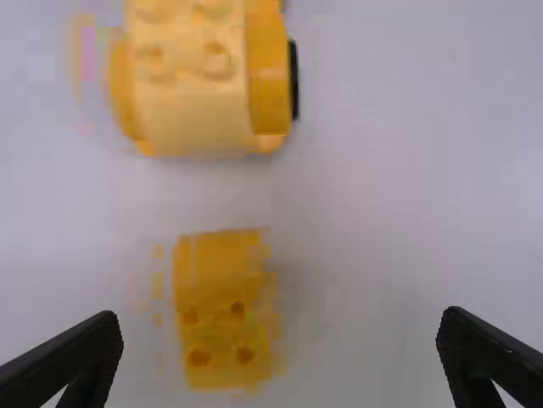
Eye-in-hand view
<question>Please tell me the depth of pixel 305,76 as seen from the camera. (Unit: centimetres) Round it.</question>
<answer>12 centimetres</answer>
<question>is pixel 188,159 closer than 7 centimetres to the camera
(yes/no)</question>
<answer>No</answer>
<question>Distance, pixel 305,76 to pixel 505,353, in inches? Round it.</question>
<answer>4 inches</answer>
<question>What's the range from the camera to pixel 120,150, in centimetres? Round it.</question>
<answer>13 centimetres</answer>
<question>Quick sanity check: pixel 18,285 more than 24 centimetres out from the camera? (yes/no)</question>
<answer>No</answer>
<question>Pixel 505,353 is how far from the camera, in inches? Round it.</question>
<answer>3 inches</answer>
